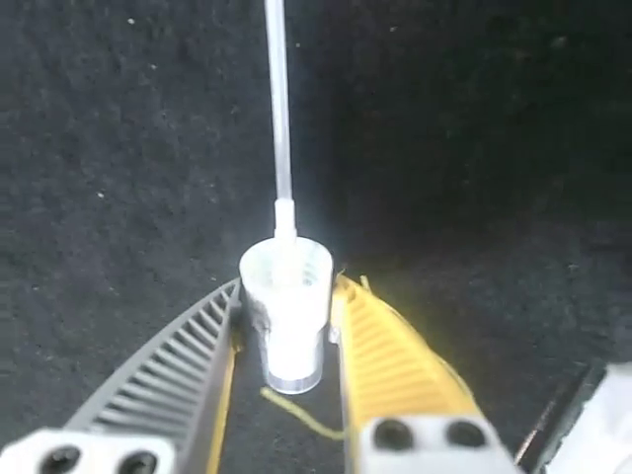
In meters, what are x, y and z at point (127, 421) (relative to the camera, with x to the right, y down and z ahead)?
(-0.031, 0.034, 0.080)

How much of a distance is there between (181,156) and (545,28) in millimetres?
97

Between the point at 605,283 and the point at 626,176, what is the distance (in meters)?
0.030

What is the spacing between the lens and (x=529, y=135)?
111mm

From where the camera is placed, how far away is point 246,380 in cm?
15.6

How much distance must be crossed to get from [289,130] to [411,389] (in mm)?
71

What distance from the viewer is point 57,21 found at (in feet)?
0.392

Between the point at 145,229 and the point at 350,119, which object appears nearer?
the point at 350,119

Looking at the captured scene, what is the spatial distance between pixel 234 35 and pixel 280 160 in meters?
0.033

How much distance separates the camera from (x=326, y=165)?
0.123m

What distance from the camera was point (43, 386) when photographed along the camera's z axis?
172mm

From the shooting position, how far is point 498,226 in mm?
121

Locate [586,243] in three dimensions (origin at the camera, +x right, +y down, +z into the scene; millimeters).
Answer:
(74, 3, 119)

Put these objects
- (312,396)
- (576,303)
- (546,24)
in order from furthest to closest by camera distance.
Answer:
1. (312,396)
2. (576,303)
3. (546,24)

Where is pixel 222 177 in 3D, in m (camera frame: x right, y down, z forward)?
(-0.023, -0.015, 0.129)

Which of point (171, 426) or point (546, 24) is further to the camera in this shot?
point (546, 24)

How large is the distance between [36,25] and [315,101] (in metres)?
0.078

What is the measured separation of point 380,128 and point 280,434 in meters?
0.114

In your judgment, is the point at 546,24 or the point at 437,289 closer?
the point at 546,24

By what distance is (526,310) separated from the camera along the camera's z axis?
0.129 m

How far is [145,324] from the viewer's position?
15.3cm

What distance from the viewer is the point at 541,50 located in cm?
10.4

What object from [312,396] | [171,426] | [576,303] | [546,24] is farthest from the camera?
[312,396]
